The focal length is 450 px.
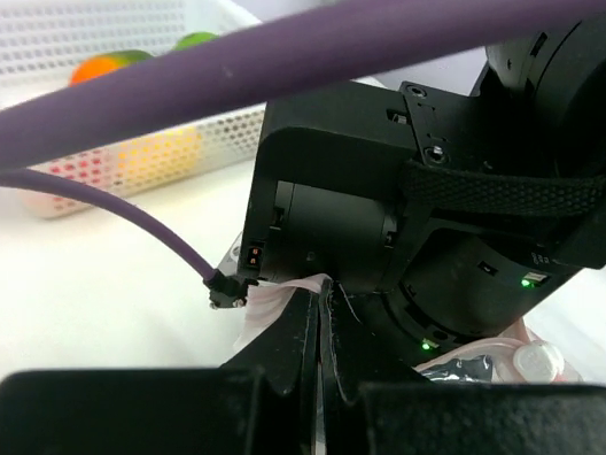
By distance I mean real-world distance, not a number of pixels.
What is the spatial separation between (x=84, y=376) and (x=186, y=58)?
48 millimetres

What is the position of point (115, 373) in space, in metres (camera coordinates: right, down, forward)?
(-0.014, 0.011, 0.035)

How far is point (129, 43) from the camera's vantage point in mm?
568

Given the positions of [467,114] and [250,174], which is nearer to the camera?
[467,114]

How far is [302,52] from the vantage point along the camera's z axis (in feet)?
0.20

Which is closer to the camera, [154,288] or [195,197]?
[154,288]

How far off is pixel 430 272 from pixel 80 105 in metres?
0.12

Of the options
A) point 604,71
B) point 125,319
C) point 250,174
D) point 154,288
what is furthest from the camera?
point 250,174

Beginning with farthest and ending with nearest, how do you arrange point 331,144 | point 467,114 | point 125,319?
point 125,319 → point 467,114 → point 331,144

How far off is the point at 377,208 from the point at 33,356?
30.2 centimetres

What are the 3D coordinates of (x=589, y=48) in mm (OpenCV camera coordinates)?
(64, -40, 98)

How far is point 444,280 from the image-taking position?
0.513ft

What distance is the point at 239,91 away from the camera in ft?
0.22

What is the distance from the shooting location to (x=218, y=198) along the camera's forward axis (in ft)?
1.58

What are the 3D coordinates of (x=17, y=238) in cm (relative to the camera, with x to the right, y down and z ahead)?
(-24.5, 1.0, 38.9)

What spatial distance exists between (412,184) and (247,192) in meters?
0.39

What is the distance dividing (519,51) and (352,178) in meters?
0.06

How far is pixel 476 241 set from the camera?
140mm

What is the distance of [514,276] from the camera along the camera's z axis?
0.14 m

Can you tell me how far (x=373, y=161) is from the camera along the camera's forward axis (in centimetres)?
12.7

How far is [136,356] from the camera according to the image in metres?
0.34

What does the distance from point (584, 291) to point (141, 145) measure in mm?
508

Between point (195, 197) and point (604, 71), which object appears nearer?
point (604, 71)
